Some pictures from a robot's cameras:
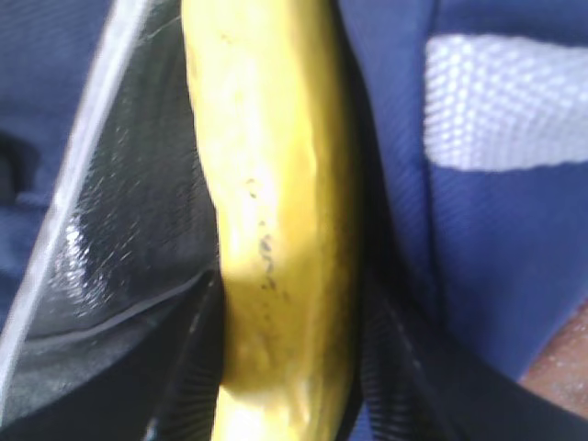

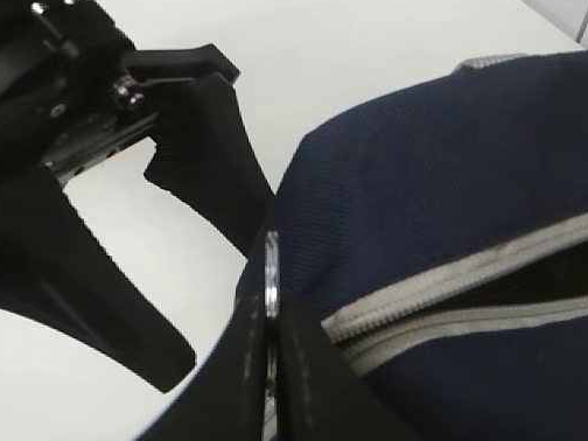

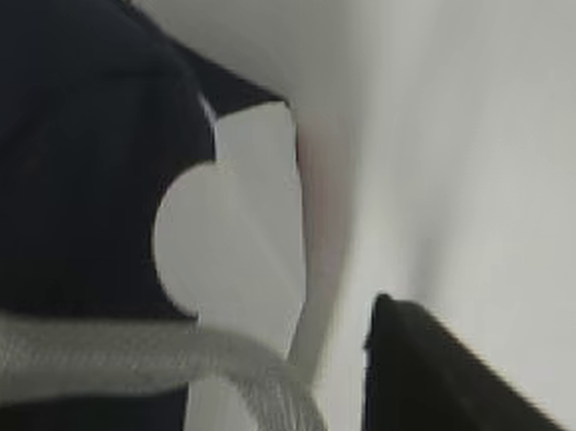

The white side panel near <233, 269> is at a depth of 11.0 inches.
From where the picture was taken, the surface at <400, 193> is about 14.0 inches away.
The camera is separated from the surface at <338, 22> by 14.3 inches.
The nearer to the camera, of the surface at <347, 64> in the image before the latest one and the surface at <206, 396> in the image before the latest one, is the surface at <206, 396> in the image before the latest one.
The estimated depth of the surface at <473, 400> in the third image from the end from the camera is 2.5 inches.
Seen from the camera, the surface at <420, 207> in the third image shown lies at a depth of 14.0 inches.
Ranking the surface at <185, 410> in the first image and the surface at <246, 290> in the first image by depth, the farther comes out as the surface at <246, 290> in the first image.
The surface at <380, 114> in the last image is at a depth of 14.1 inches.
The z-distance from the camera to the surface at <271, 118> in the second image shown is 20.1 inches.
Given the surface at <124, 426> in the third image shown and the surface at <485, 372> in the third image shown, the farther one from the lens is the surface at <124, 426> in the third image shown.
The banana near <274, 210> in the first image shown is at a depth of 3.5 inches.
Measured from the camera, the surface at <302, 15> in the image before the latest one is 23.6 inches away.
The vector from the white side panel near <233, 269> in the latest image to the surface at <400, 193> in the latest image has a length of 3.9 inches.
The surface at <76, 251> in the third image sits 8.2 inches from the camera.
